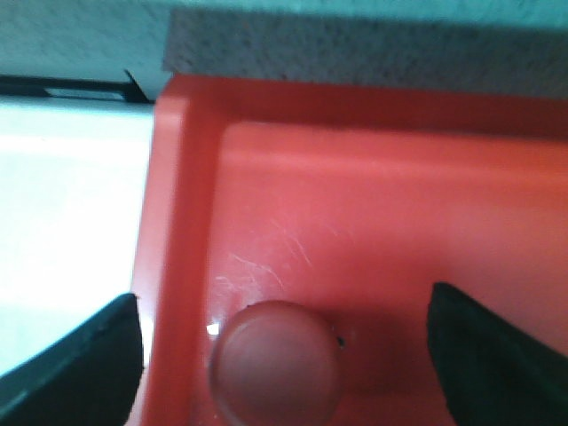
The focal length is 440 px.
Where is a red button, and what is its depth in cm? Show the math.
Location: (278, 364)
Opposite edges: (209, 363), (339, 363)
Apparent size = 339 - 209 = 130 px
True size ~ 3.6 cm
Depth = focal length * true size / apparent size = 440 * 3.6 / 130 = 12.2 cm
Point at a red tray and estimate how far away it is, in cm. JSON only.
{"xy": [373, 222], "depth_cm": 20.7}
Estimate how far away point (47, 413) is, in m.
0.07
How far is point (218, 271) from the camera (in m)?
0.20
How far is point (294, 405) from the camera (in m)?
0.12
